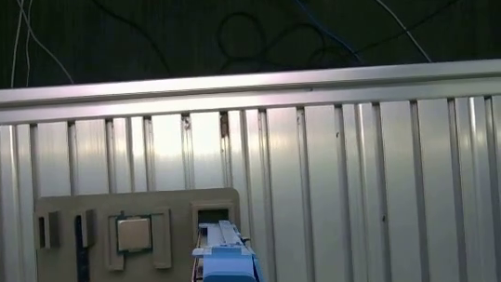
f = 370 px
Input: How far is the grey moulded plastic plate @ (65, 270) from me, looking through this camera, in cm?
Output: It's about 37.4 centimeters away.
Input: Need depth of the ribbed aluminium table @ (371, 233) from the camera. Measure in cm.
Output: It's roughly 38.5 centimeters from the lens.
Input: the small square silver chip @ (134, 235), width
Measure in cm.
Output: Approximately 3.3 centimeters.
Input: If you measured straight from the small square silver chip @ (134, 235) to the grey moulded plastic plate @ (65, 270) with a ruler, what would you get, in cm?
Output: Looks like 8.2 centimeters.
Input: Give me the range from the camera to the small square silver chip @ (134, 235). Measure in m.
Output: 0.365 meters or so.
